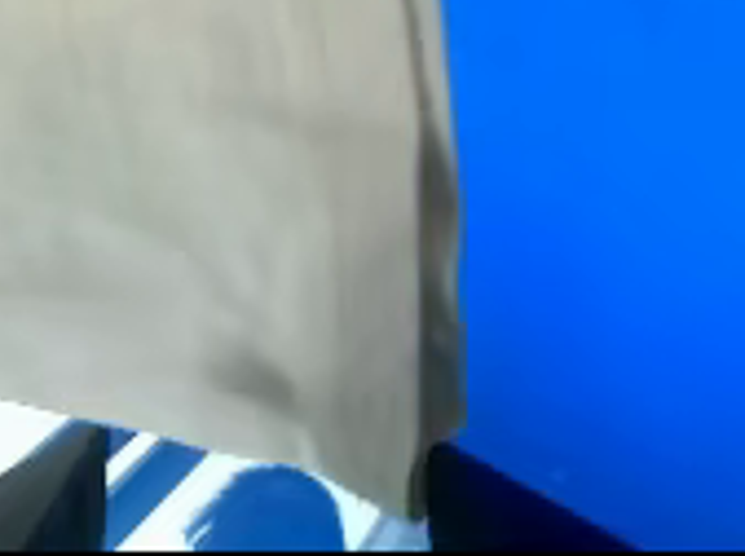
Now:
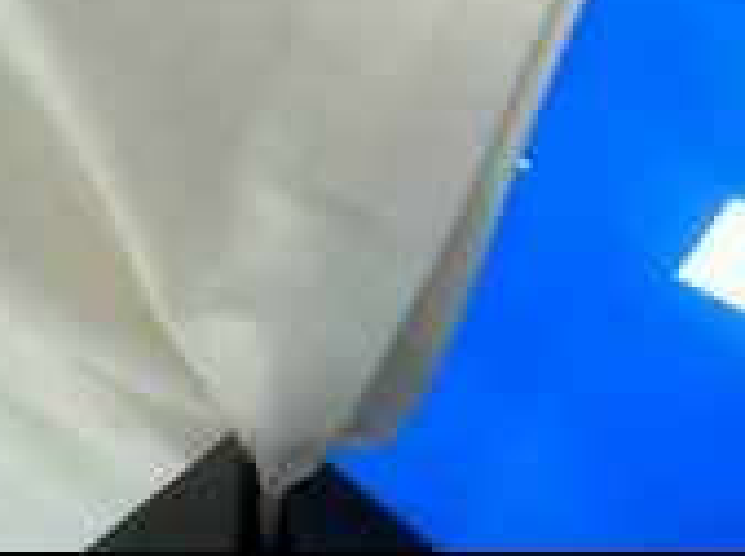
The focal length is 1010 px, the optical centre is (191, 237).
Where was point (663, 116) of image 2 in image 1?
out of view
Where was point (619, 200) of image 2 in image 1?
out of view
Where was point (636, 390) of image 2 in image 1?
out of view
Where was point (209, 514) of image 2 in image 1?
on the gripper
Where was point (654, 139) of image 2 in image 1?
out of view
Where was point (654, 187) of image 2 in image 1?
out of view
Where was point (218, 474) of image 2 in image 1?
on the gripper
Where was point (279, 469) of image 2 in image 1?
on the gripper
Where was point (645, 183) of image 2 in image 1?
out of view
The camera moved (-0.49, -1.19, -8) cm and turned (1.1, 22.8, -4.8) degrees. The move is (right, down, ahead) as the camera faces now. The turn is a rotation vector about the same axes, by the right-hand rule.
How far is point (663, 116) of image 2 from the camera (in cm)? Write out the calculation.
Same point in image 1: out of view, so can't triangulate
Depth by eye ≈ 20.1 cm
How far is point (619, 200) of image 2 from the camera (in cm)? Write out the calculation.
Same point in image 1: out of view, so can't triangulate
Depth by eye ≈ 21.0 cm
